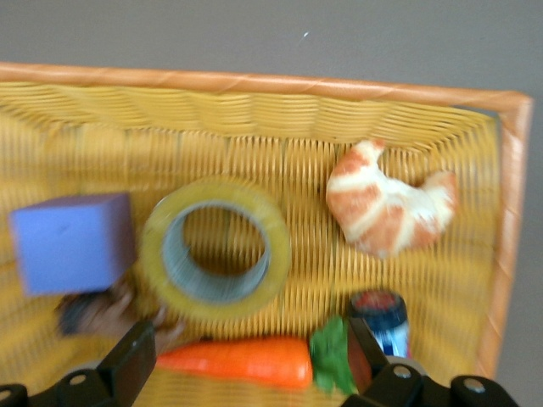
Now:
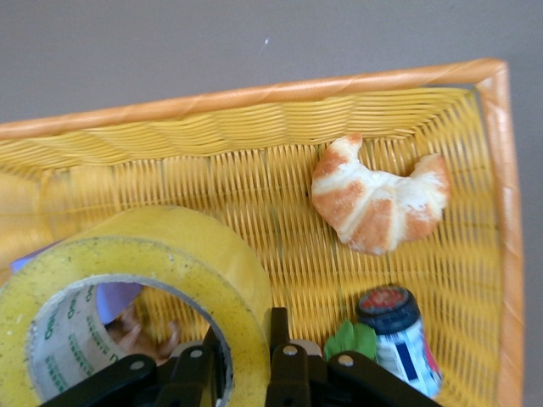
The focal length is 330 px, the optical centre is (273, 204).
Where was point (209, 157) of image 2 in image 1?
[229, 137]
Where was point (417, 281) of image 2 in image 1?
[406, 287]
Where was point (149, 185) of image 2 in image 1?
[163, 155]
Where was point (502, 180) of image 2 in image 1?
[507, 205]
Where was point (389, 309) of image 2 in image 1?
[382, 312]
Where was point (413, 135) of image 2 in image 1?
[429, 150]
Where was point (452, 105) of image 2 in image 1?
[473, 129]
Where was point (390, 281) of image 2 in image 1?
[381, 284]
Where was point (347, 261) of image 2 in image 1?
[344, 259]
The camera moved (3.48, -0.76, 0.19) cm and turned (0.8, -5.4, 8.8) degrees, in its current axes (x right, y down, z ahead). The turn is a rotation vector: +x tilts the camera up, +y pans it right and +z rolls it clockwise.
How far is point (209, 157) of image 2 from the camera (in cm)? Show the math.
Same point in image 1: (229, 137)
Lens distortion: small
Without the rotation = (229, 137) rotated by (-0.8, 5.4, -8.8) degrees = (251, 147)
Shift in x = 251 - 209 = 42 px
Pixels from centre = 251 - 273 = -22 px
Depth = (focal length * move right - pixels from centre * move ahead) / shift = (330 * 3.48 - (-22) * 0.19) / 42 = (1148.4 - (-4.18)) / 42 = 1152.58 / 42 = 27.4 cm
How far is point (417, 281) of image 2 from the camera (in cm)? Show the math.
Same point in image 1: (406, 287)
Lens distortion: small
Without the rotation = (406, 287) rotated by (-0.8, 5.4, -8.8) degrees = (456, 271)
Shift in x = 456 - 417 = 39 px
Pixels from centre = 456 - 273 = 183 px
Depth = (focal length * move right - pixels from centre * move ahead) / shift = (330 * 3.48 - 183 * 0.19) / 39 = (1148.4 - 34.77) / 39 = 1113.63 / 39 = 28.6 cm
